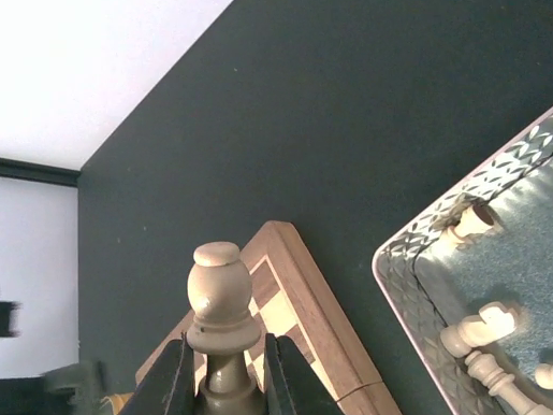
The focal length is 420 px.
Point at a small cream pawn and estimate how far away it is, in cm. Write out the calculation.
Pixel: (477, 330)
Endpoints: (444, 346), (515, 311)
Apparent span = √((515 − 444)² + (346 − 311)²) = 79 px
True span ≈ 3.9 cm
Depth = focal length × true span ÷ apparent span = 420 × 3.9 ÷ 79 = 20.7 cm
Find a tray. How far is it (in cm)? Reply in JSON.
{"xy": [513, 265], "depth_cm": 22.1}
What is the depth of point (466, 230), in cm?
23.1
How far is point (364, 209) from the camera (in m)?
0.303
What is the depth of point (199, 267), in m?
0.084
